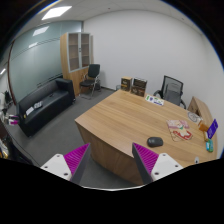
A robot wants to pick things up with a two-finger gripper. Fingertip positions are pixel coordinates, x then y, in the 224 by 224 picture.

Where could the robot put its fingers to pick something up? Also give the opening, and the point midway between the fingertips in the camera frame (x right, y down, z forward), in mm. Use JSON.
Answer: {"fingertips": [[148, 137], [149, 148]], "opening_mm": 77, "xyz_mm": [215, 179, 452]}

